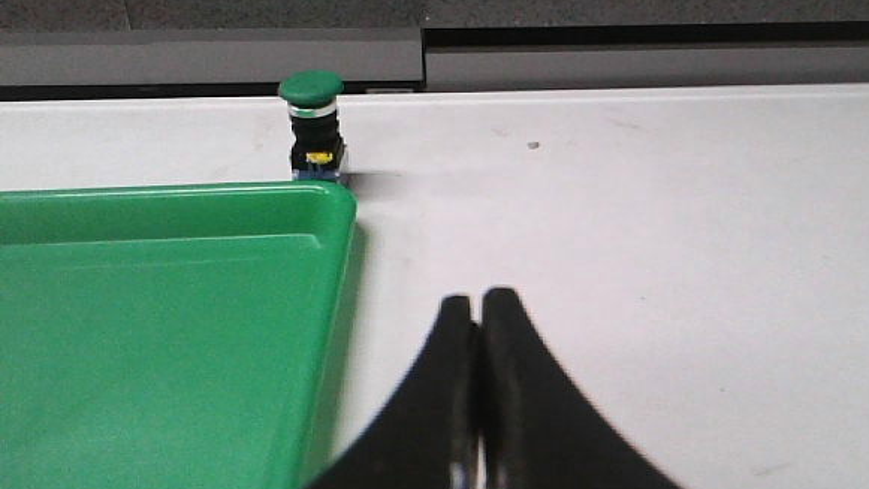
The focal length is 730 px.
[request] The green tray located at <168, 313>: nearer than 20 centimeters to the end effector's fingertips?
[reply] No.
[request] Please say distance from gripper finger tip until the green cap located at <314, 88>. Roughly is fine.
[reply] 34 centimeters.
